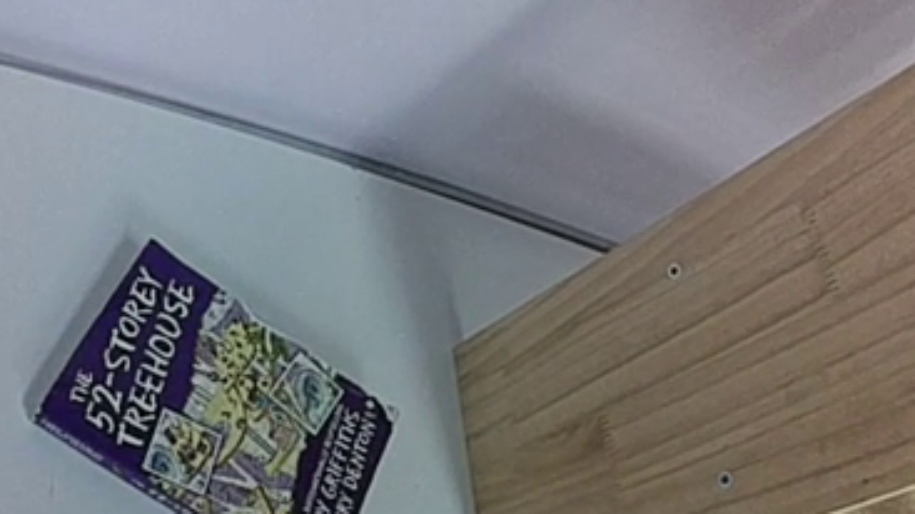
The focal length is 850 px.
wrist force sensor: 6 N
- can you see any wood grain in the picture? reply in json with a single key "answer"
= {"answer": "yes"}
- The purple book at (215, 412) — real length? (in inches)
= 7.7
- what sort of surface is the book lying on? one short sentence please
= it's lying on a plain, pale white surface.
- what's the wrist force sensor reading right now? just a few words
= 6 newtons
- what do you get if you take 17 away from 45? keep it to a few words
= it's 28
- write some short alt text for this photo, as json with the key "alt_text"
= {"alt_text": "a purple copy of the 52-storey treehouse on a white surface beside a wooden panel"}
- Of the wooden shelf at (826, 313) and the purple book at (215, 412), which one is farther from the camera?
= purple book
